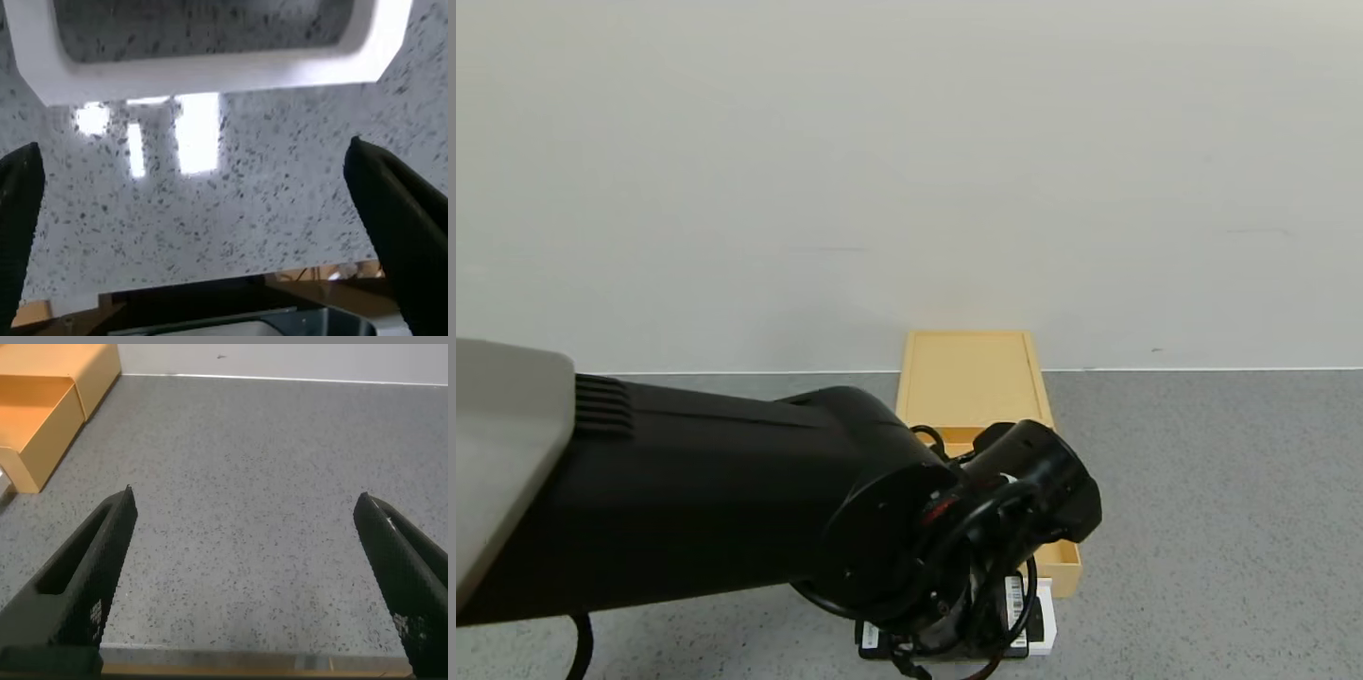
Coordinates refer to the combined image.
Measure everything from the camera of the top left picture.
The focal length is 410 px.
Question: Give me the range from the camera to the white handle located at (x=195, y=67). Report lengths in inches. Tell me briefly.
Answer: It's about 6.1 in away.

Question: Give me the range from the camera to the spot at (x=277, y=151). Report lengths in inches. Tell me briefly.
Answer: It's about 8.5 in away.

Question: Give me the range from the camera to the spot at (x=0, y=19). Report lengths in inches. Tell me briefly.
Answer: It's about 6.1 in away.

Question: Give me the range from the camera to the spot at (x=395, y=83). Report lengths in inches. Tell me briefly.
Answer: It's about 8.5 in away.

